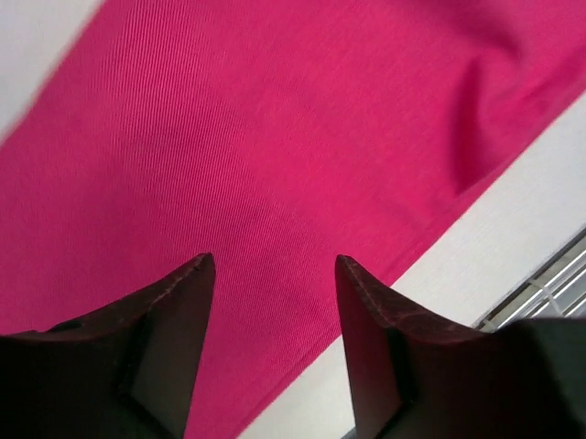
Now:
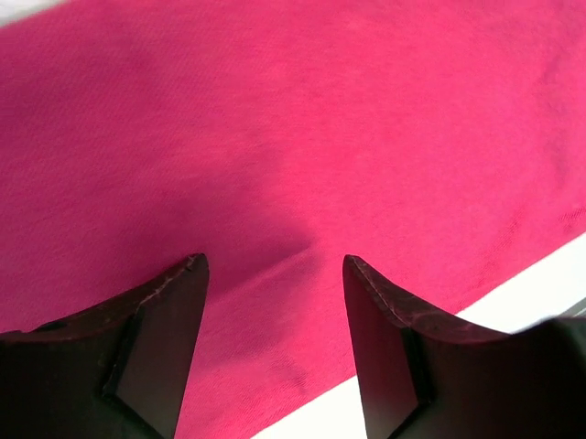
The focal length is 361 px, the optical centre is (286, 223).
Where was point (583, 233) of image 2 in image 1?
[519, 161]
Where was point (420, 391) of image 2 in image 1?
on the gripper
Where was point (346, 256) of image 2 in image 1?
on the gripper
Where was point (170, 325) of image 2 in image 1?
on the gripper
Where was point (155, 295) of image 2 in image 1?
on the gripper
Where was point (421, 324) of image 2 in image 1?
on the gripper
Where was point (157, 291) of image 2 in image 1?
on the gripper
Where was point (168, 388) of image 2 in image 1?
on the gripper
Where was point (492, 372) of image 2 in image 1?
on the gripper
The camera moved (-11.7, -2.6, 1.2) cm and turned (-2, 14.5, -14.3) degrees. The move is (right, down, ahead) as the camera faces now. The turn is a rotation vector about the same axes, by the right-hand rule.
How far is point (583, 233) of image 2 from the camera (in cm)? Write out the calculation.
In image 1: (519, 161)
Lens distortion: small
Corrected for the turn = (519, 161) rotated by (2, -14.5, 14.3) degrees = (415, 198)
Shift in x = 415 − 583 = -168 px
Pixels from centre = 415 − 286 = 129 px
Depth = (focal length × move right − pixels from centre × move ahead) ÷ shift = (361 × (-11.7) − 129 × 1.2) ÷ (-168) = (-4223.7 − 154.8) ÷ (-168) = -4378.5 ÷ (-168) = 26.1 cm
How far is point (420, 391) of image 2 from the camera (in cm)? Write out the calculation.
In image 1: it moves with the camera, so can't triangulate
Depth by eye ≈ 6.2 cm
